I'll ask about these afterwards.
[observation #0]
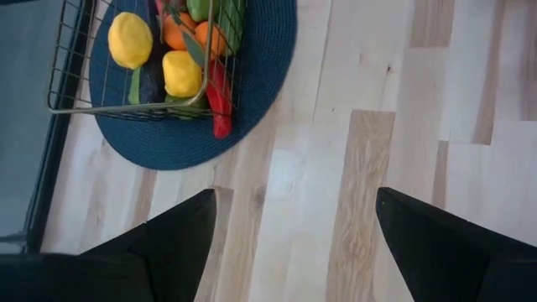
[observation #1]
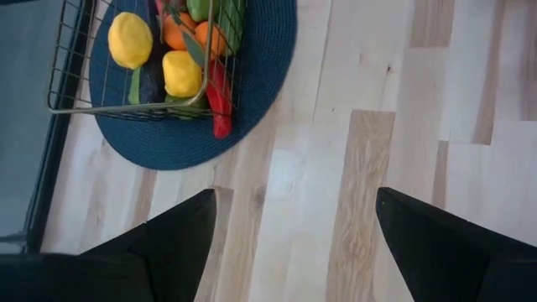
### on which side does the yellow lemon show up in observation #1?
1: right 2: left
2

